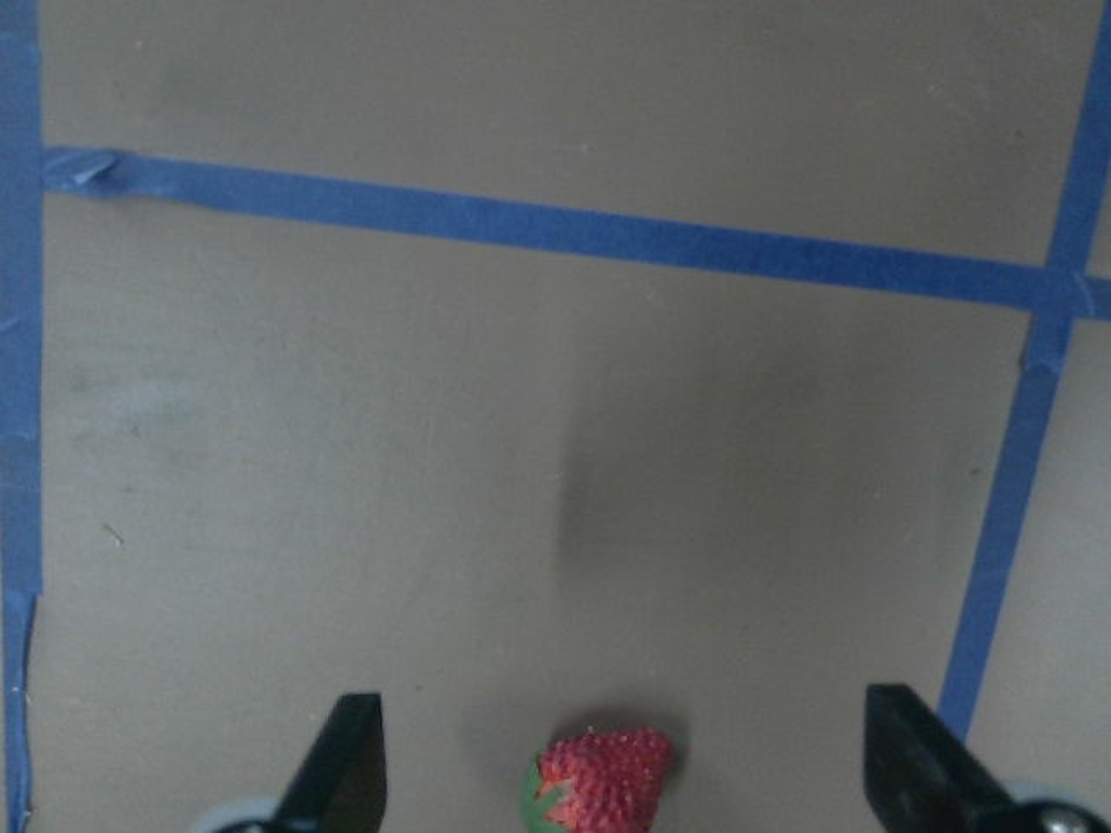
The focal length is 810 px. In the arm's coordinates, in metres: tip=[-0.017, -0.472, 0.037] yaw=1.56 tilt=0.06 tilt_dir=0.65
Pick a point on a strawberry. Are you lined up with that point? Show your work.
Strawberry: at (596, 781)
Going straight down, the gripper lands at: (602, 624)
Gap right in the picture ≈ -0.004 m
Gap up in the picture ≈ -0.029 m
Picture right, in the arm's axes = (cos(yaw), sin(yaw)) = (cos(1.56), sin(1.56)) = (0.011, 1.000)
Picture up, in the arm's axes = (-sin(yaw), cos(yaw)) = (-1.000, 0.011)
Move = gap right × picture right + gap up × picture up = -0.004 × (0.011, 1.000) + (-0.029) × (-1.000, 0.011) = (0.029, -0.004) m
New position = tip + move = (-0.017, -0.472) + (0.029, -0.004) = (0.012, -0.476) m
Distance to move = √(0.029² + (-0.004)²) = 0.029 m
Lined up (within 0.02 m)? 0.029 ≥ 0.02, so no
